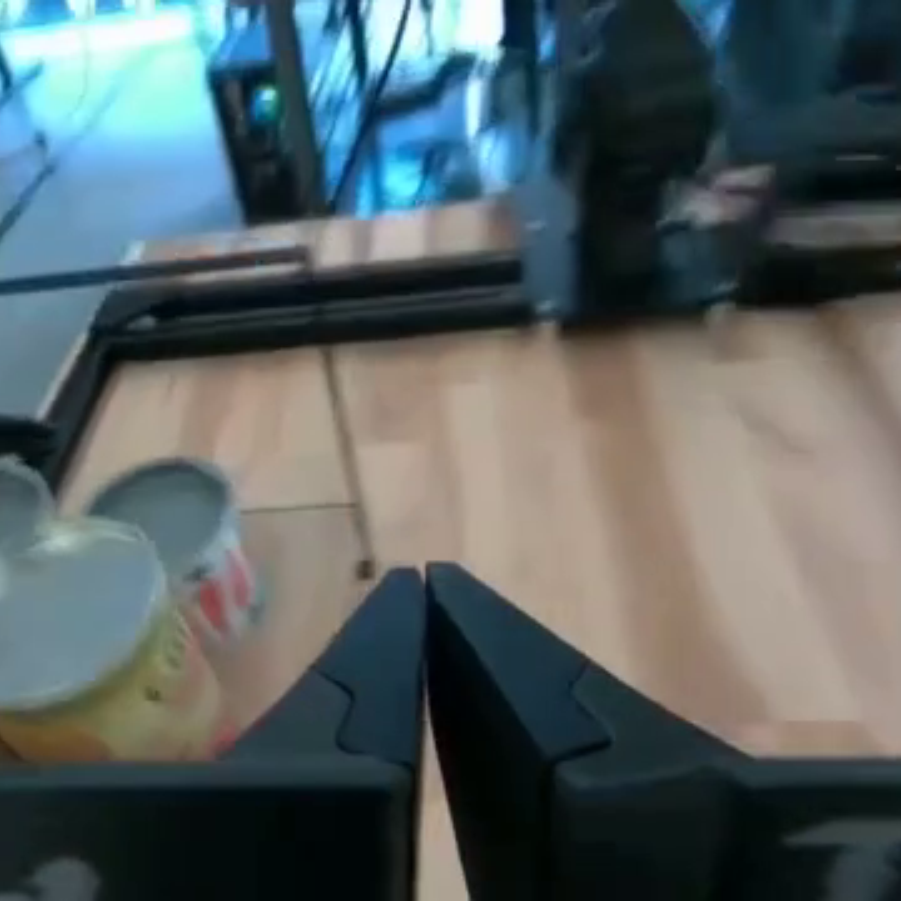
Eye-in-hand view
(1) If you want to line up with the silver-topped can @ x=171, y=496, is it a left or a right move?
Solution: left
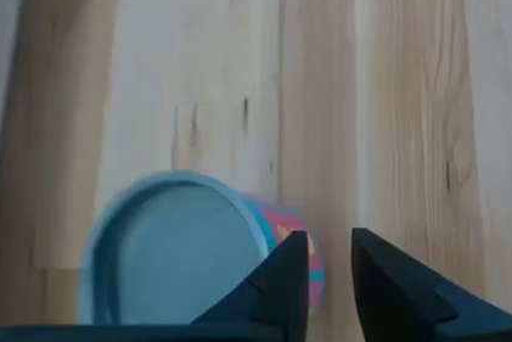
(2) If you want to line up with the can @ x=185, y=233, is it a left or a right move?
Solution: left
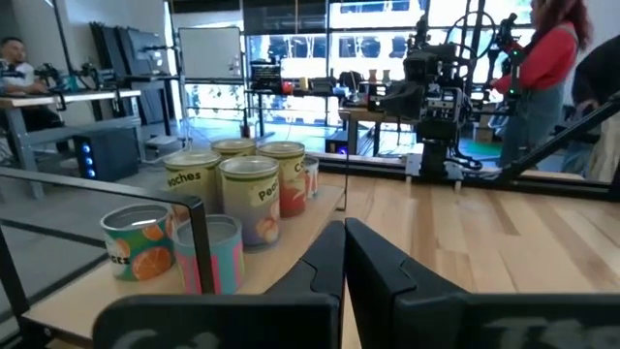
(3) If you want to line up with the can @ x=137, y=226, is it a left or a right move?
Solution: left
